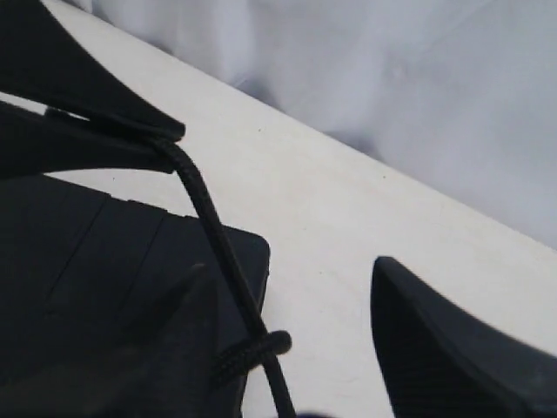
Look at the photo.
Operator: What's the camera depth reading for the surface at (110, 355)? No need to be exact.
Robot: 0.07m
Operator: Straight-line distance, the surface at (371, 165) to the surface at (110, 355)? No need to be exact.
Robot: 0.40m
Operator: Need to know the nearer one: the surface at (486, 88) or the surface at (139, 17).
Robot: the surface at (486, 88)
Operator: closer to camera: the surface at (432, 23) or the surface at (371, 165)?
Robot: the surface at (432, 23)
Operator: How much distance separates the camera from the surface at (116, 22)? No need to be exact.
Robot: 0.51m
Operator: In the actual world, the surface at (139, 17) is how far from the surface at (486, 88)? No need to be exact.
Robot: 0.38m
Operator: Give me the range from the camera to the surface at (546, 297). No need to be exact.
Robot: 0.39m
